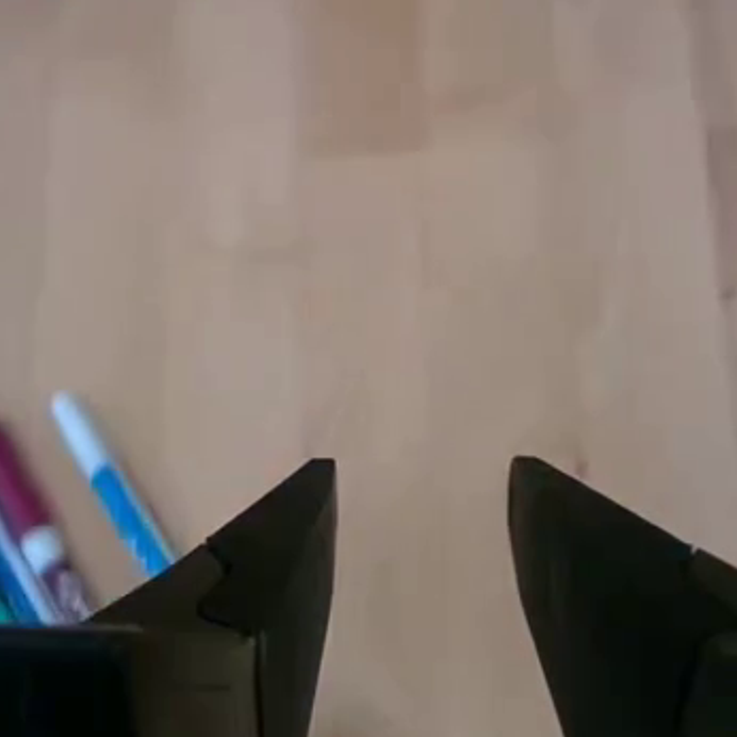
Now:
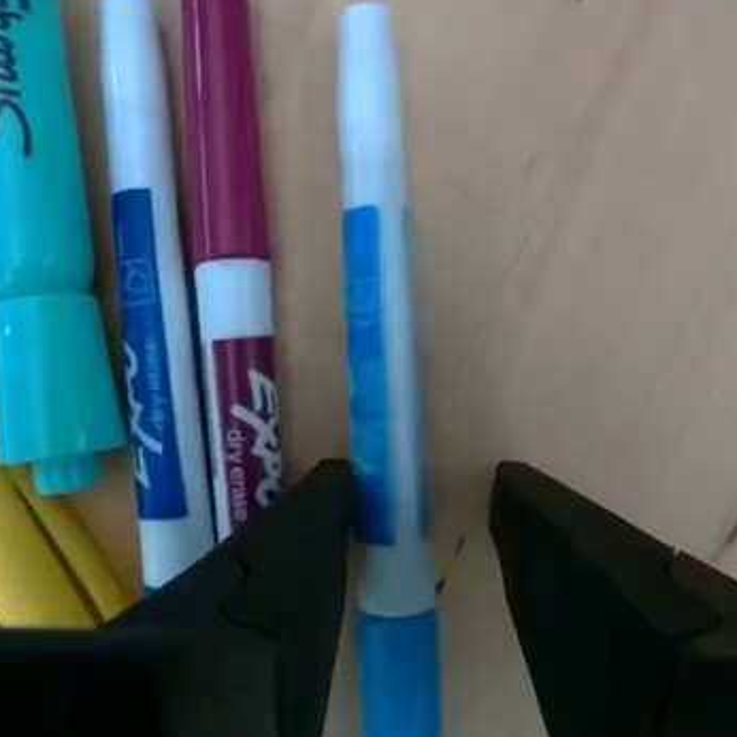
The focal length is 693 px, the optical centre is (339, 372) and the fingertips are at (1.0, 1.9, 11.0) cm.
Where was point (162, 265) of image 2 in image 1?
[7, 553]
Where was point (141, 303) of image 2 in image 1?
[5, 574]
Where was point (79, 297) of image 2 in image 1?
out of view
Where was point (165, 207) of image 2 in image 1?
out of view
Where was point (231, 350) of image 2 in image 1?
[50, 573]
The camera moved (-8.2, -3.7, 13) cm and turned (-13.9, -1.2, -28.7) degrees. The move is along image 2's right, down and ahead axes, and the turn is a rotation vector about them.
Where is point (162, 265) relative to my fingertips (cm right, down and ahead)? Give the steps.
Same point in image 1: (7, 553)
Lens distortion: small
Corrected for the turn = (7, 553) rotated by (13.9, 1.2, 28.7) degrees = (21, 213)
Shift in x = 21 - 162 = -141 px
Pixels from centre = 21 - 339 = -318 px
Depth = (focal length × move right - pixels from centre × move ahead) / shift = (693 × (-8.2) - (-318) × 13) / (-141) = (-5682.6 - (-4134)) / (-141) = -1548.6 / (-141) = 11.0 cm
Right of the camera = (x - centre x) × depth / focal length = (162 - 339) × 11.0 / 693 = -2.8 cm
Down from the camera = (y - centre y) × depth / focal length = (265 - 372) × 11.0 / 693 = -1.7 cm
From the fingertips = (right, down, depth) - fingertips = (-2.8, -1.7, 11.0) - (1.0, 1.9, 11.0) = (-3.8, -3.6, 0.0) cm
Between the fingers? no
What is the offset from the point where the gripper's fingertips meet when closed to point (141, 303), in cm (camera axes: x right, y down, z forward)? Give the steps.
Same point in image 1: (5, 574)
Lens distortion: small
Corrected for the turn = (5, 574) rotated by (13.9, 1.2, 28.7) degrees = (12, 231)
Shift in x = 12 - 141 = -129 px
Pixels from centre = 12 - 339 = -327 px
Depth = (focal length × move right - pixels from centre × move ahead) / shift = (693 × (-8.2) - (-327) × 13) / (-129) = (-5682.6 - (-4251)) / (-129) = -1431.6 / (-129) = 11.1 cm
Right of the camera = (x - centre x) × depth / focal length = (141 - 339) × 11.1 / 693 = -3.2 cm
Down from the camera = (y - centre y) × depth / focal length = (303 - 372) × 11.1 / 693 = -1.1 cm
From the fingertips = (right, down, depth) - fingertips = (-3.2, -1.1, 11.1) - (1.0, 1.9, 11.0) = (-4.2, -3.0, 0.1) cm
Between the fingers? no
